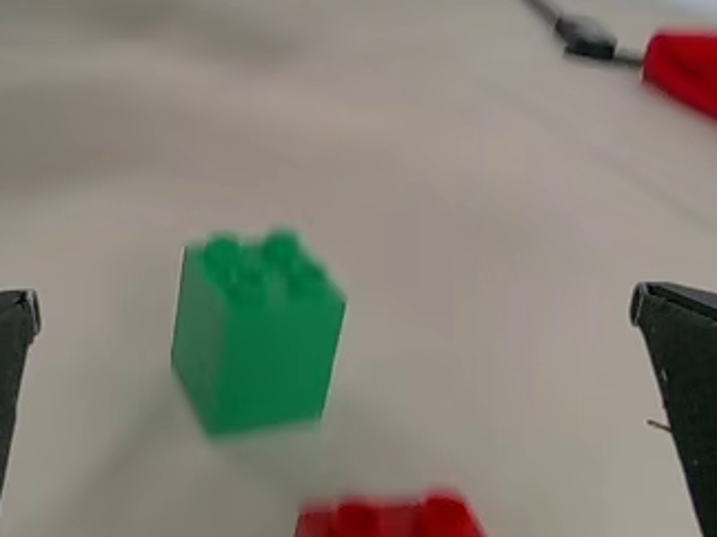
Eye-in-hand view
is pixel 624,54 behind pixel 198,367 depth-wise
yes

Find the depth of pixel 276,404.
approximately 0.221 m

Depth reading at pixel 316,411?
approximately 0.229 m

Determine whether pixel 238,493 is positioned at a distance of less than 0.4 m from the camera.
yes

